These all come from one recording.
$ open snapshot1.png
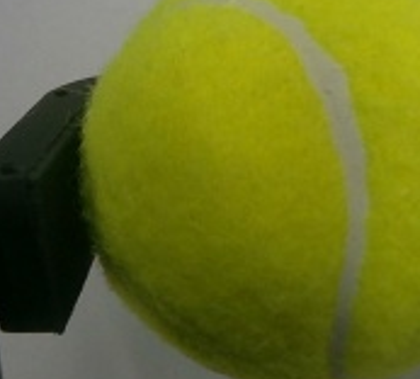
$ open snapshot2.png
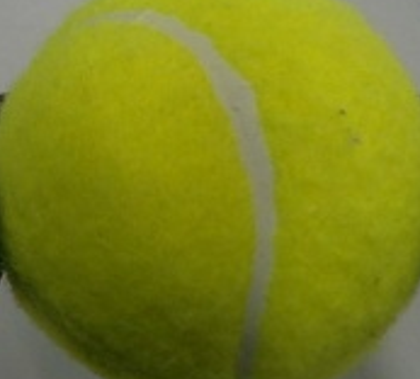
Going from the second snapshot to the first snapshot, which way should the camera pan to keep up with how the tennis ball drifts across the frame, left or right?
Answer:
Right.
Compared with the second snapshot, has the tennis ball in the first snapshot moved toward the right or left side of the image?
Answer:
Right.
